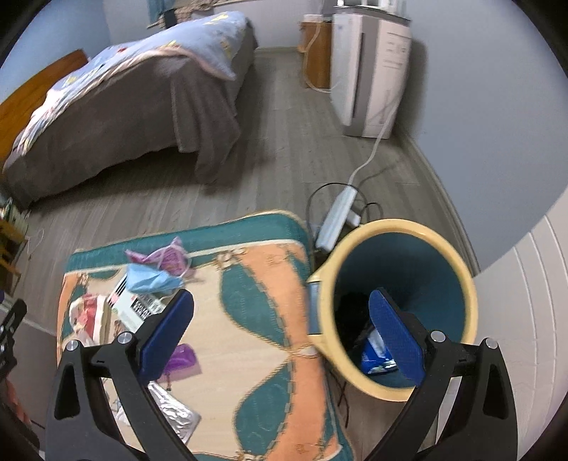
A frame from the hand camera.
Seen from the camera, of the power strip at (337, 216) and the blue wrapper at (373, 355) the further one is the power strip.
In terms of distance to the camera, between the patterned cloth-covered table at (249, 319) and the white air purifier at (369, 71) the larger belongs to the white air purifier.
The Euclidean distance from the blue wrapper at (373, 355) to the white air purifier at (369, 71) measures 0.90 m.
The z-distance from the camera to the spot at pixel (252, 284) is 0.29 m.
